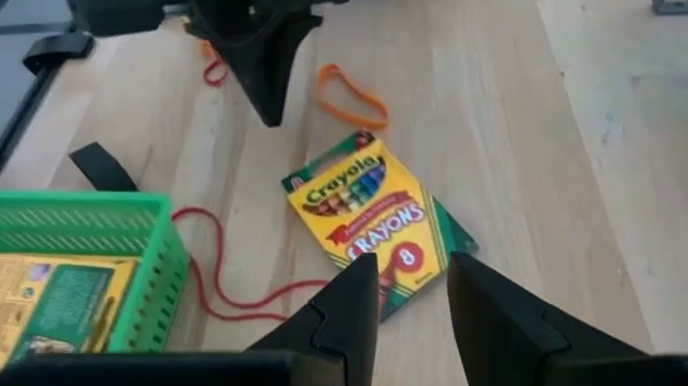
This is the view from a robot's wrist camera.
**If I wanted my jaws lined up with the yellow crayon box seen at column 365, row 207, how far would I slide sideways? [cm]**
Left: 1.4 cm

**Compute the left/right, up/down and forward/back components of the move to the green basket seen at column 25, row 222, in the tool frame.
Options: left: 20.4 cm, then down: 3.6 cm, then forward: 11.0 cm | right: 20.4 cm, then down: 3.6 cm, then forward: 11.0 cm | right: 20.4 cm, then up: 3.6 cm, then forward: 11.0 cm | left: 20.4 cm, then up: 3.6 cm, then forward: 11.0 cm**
left: 20.4 cm, then down: 3.6 cm, then forward: 11.0 cm

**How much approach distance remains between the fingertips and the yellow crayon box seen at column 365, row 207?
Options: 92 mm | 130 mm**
130 mm

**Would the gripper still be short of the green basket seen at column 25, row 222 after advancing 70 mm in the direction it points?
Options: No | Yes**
Yes

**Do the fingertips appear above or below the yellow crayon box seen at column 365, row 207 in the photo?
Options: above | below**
below

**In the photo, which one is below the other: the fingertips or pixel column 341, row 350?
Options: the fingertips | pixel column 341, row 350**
pixel column 341, row 350

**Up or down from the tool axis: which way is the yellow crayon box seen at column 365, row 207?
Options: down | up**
down

